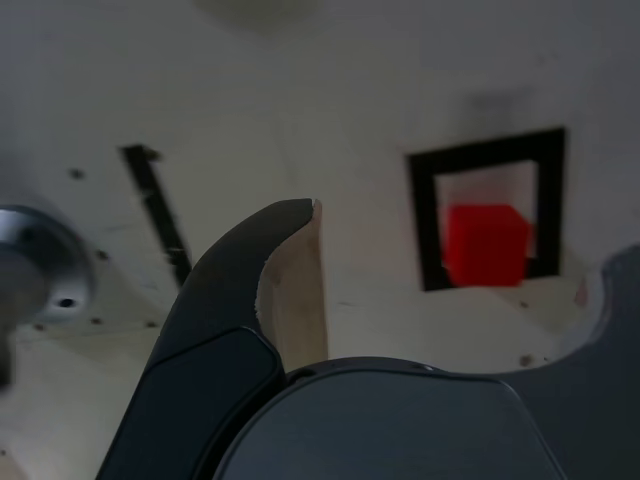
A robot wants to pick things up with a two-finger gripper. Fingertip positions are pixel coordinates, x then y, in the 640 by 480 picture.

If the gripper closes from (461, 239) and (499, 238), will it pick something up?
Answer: No

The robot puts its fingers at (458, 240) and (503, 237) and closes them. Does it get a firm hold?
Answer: No

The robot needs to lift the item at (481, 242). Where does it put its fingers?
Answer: [[429, 248], [532, 234]]

